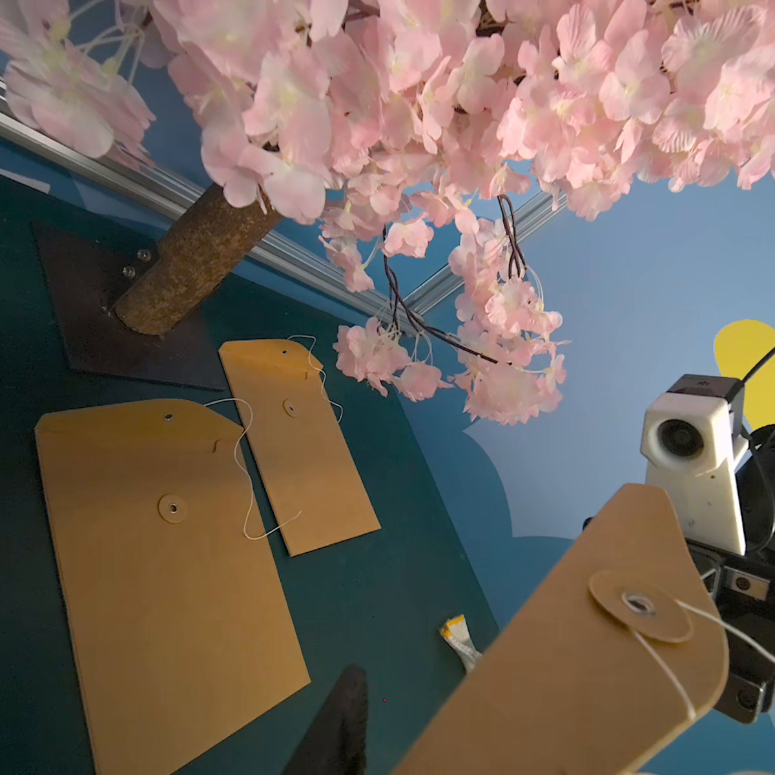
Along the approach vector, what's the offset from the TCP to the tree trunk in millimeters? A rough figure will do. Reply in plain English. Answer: Roughly 311 millimeters.
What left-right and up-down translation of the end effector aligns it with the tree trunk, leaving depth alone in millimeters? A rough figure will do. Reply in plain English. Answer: 181 millimeters to the left and 56 millimeters up should do it.
